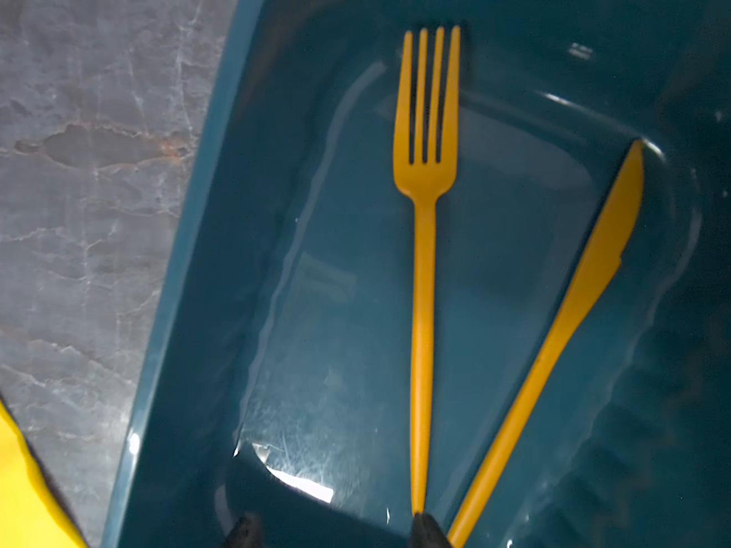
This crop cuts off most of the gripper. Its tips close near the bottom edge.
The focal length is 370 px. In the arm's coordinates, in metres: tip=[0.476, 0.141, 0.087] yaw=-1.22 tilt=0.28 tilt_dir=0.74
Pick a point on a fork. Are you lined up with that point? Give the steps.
Fork: at (423, 289)
Spot straight below the gripper: (347, 409)
Error right in the image ≈ 0.030 m
Error up in the image ≈ 0.051 m
Image right, in the arm's axes = (cos(yaw), sin(yaw)) = (cos(-1.22), sin(-1.22)) = (0.344, -0.939)
Image up, in the arm's axes = (-sin(yaw), cos(yaw)) = (0.939, 0.344)
Move = error right × image right + error up × image up = 0.030 × (0.344, -0.939) + 0.051 × (0.939, 0.344) = (0.058, -0.011) m
Goal = tip + move = (0.476, 0.141) + (0.058, -0.011) = (0.534, 0.130) m
Length of the move = √(0.058² + (-0.011)²) = 0.059 m
Lined up (within 0.02 m)? 0.059 ≥ 0.02, so no
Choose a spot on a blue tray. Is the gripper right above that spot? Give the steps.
Blue tray: at (199, 347)
Spot straight below the gripper: (347, 409)
Error right in the image ≈ -0.043 m
Error up in the image ≈ 0.038 m
Image right, in the arm's axes = (cos(yaw), sin(yaw)) = (cos(-1.22), sin(-1.22)) = (0.344, -0.939)
Image up, in the arm's axes = (-sin(yaw), cos(yaw)) = (0.939, 0.344)
Move = error right × image right + error up × image up = -0.043 × (0.344, -0.939) + 0.038 × (0.939, 0.344) = (0.021, 0.053) m
Goal = tip + move = (0.476, 0.141) + (0.021, 0.053) = (0.497, 0.194) m
Length of the move = √(0.021² + 0.053²) = 0.057 m
Lined up (within 0.02 m)? 0.057 ≥ 0.02, so no
